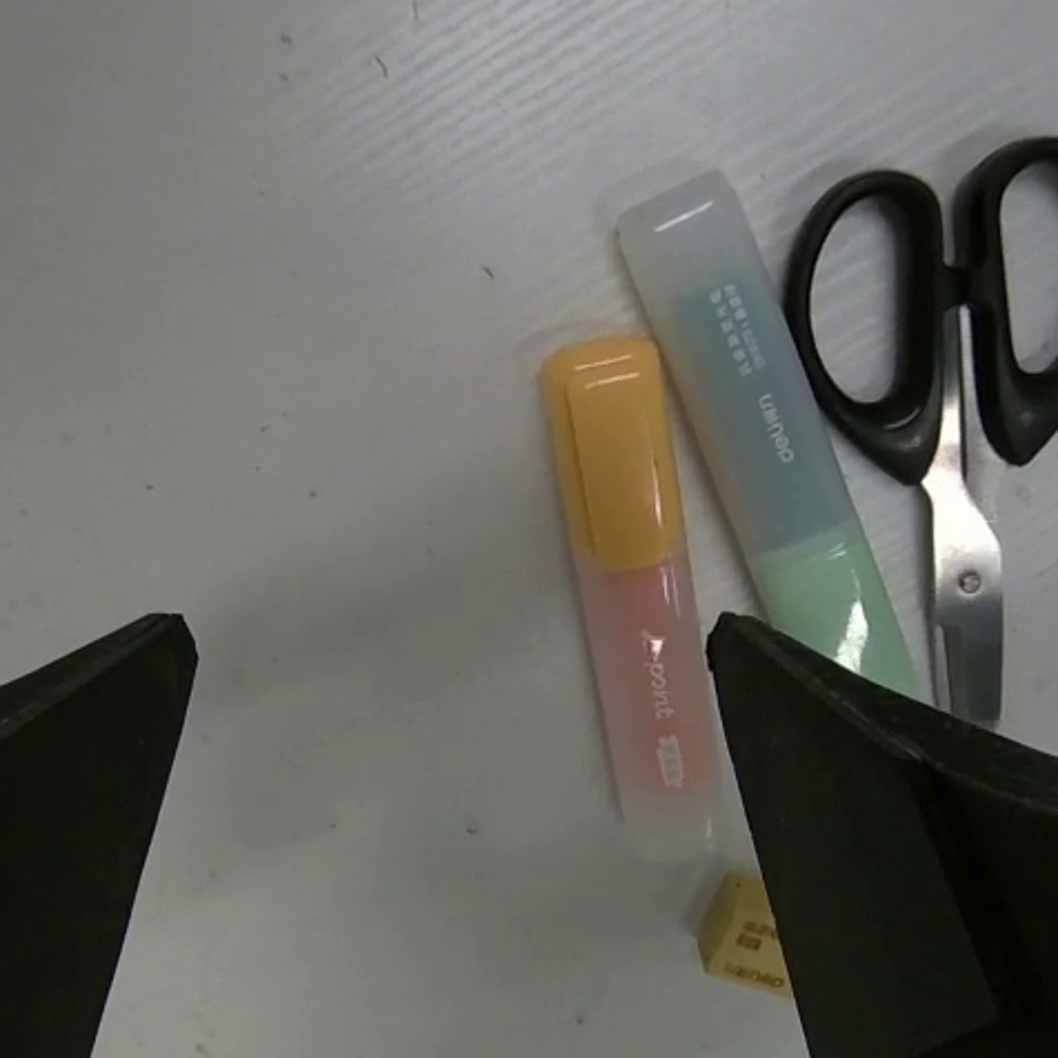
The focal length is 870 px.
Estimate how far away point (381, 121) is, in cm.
16.9
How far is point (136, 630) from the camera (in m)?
0.133
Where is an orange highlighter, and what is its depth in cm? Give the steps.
Location: (603, 390)
Endpoints: (584, 608), (691, 590)
Size in the image = √((691 - 584)² + (608 - 590)²) = 109 px
True size ≈ 2.3 cm
Depth = focal length × true size / size in the image = 870 × 2.3 / 109 = 18.4 cm
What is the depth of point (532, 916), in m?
0.219
